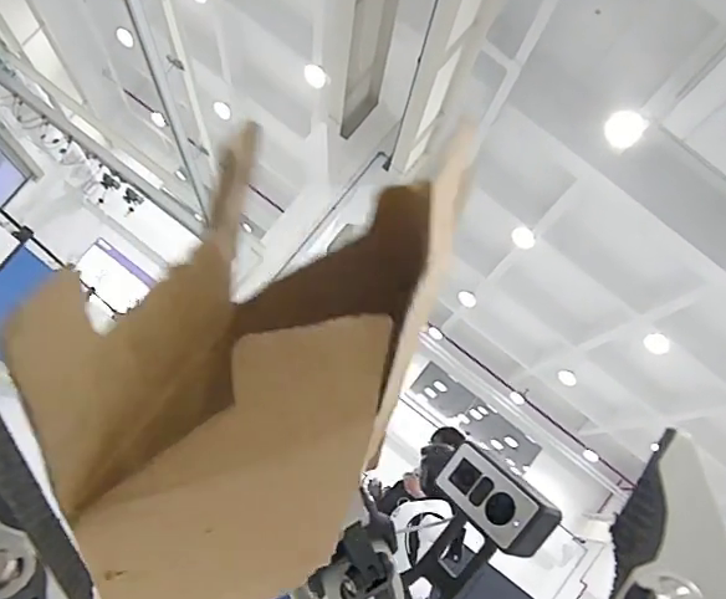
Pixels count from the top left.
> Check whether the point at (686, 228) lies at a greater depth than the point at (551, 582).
No
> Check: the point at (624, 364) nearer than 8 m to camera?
Yes
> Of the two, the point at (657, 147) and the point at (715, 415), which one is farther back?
The point at (715, 415)
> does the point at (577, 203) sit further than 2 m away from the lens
Yes
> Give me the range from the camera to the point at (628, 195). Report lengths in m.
~4.1 m
